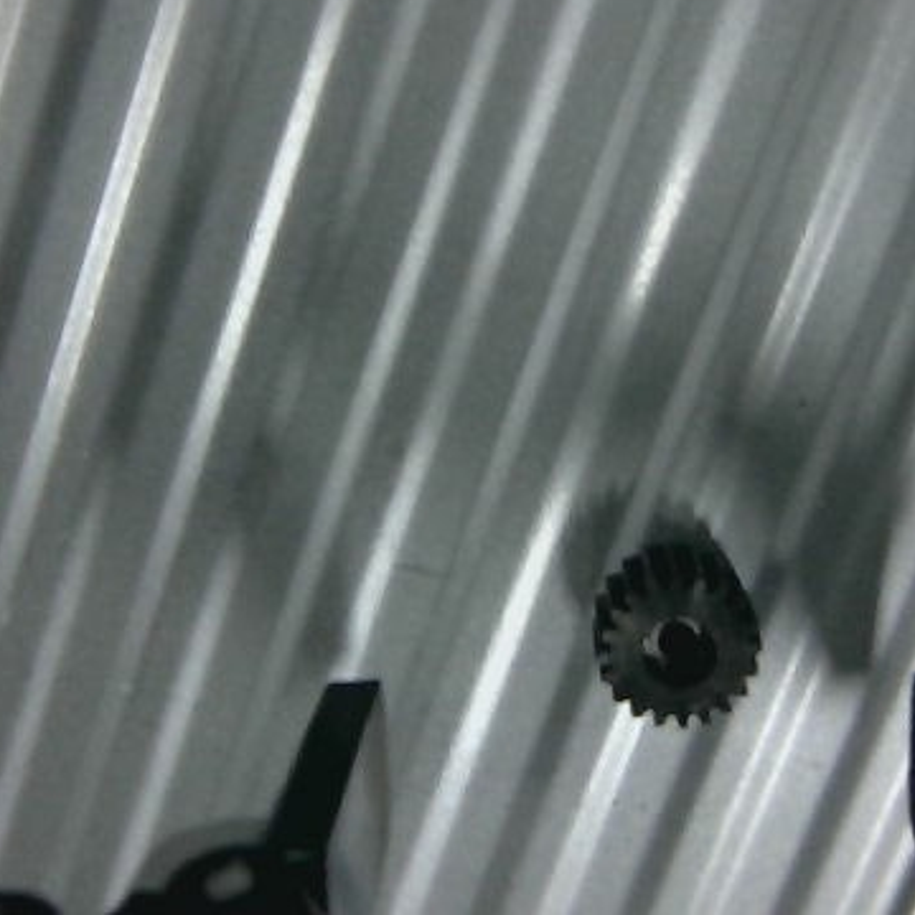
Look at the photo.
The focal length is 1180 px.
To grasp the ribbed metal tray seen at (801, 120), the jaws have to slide right.
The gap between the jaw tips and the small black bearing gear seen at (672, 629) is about 16 mm.
